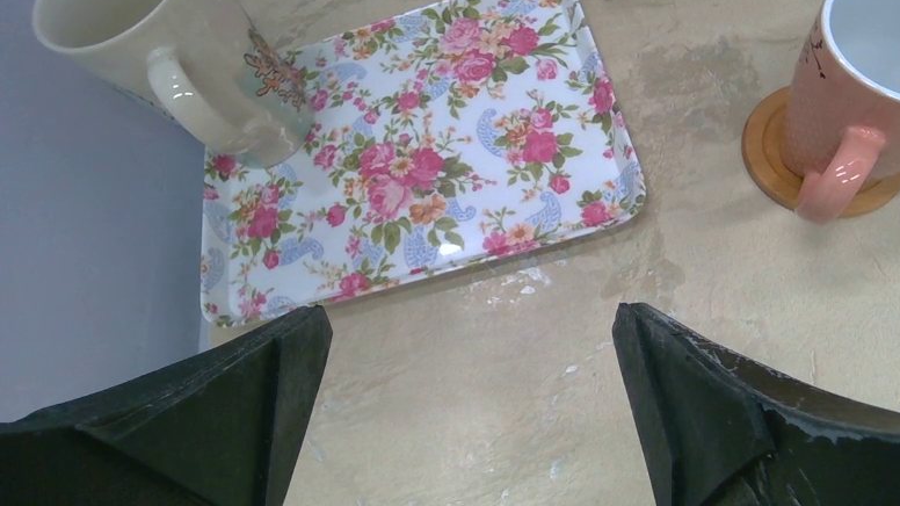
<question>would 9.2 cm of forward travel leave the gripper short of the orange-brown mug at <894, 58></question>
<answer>yes</answer>
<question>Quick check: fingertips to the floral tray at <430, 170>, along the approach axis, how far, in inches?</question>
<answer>7.1 in</answer>
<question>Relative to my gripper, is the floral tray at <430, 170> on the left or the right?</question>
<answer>left</answer>
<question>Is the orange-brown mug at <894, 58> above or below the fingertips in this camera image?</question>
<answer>above</answer>
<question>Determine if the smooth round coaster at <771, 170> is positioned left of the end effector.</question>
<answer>no</answer>
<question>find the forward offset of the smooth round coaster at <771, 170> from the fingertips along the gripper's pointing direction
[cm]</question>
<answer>14.2 cm</answer>
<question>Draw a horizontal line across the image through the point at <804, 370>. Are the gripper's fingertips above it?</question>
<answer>yes</answer>
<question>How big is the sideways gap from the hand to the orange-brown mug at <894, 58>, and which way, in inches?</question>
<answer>8.1 in to the right</answer>
